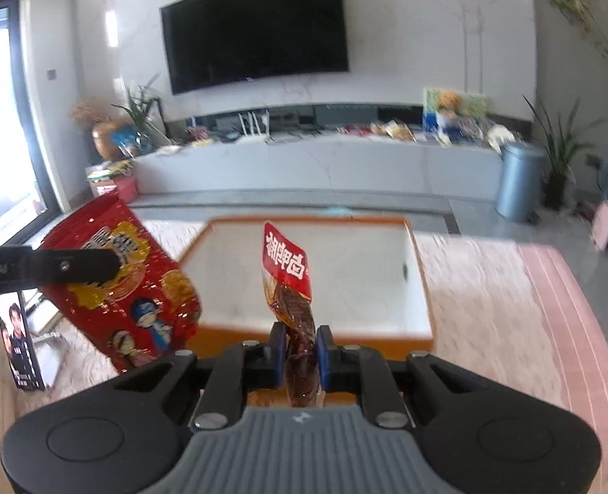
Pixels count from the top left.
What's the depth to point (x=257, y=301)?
About 17.8 in from the camera.
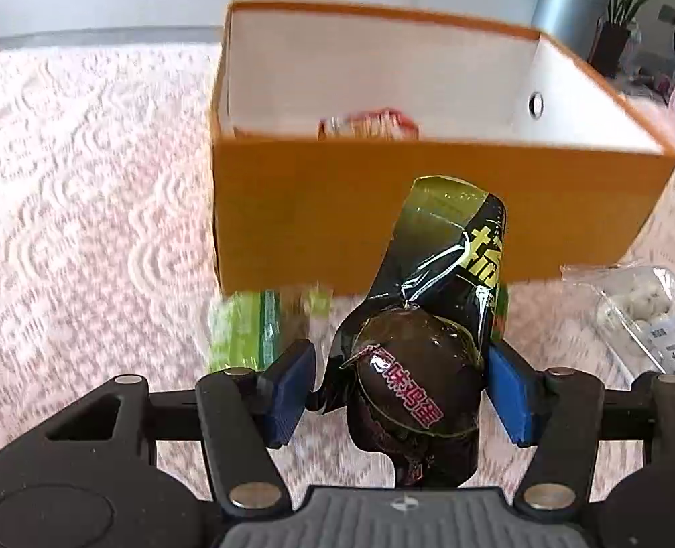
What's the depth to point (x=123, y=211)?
About 13.2 in from the camera.
